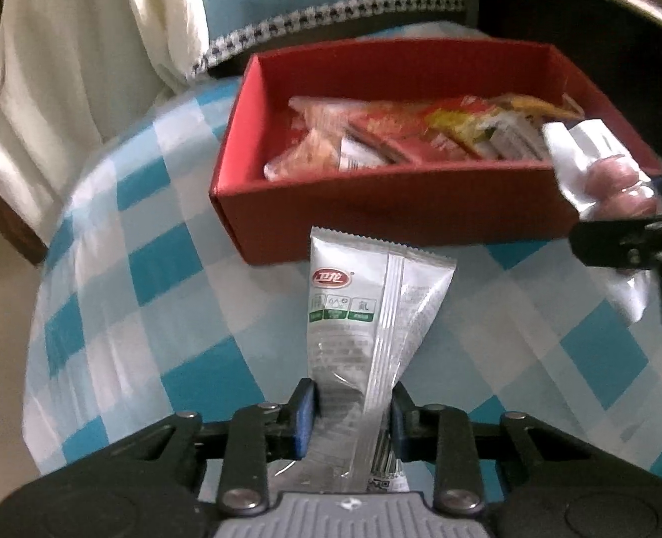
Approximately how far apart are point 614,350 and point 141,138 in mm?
504

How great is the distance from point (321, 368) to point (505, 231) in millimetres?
164

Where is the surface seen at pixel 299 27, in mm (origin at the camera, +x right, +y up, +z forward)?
(-42, 300, 395)

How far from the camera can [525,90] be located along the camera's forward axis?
1.018ft

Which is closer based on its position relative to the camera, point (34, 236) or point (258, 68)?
point (258, 68)

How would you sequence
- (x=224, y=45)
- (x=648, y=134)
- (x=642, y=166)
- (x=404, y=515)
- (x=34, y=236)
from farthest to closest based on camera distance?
(x=34, y=236)
(x=224, y=45)
(x=648, y=134)
(x=642, y=166)
(x=404, y=515)

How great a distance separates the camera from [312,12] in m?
0.38

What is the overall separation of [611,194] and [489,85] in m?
0.25

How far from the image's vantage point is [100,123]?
0.40m

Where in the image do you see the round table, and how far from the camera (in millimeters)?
(98, 275), 279 millimeters

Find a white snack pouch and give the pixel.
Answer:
[362, 305]

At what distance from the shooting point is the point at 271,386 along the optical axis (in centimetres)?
21.9

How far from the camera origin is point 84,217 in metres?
0.33

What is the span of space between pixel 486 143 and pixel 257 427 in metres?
0.27

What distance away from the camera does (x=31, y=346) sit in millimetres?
267

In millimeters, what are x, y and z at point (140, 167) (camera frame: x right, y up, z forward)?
(-202, 111, 354)

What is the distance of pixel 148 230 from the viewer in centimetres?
29.7

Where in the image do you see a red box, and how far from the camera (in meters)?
(397, 210), 0.212 meters

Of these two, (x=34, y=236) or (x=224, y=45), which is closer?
(x=224, y=45)

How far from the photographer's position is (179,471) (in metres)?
0.07
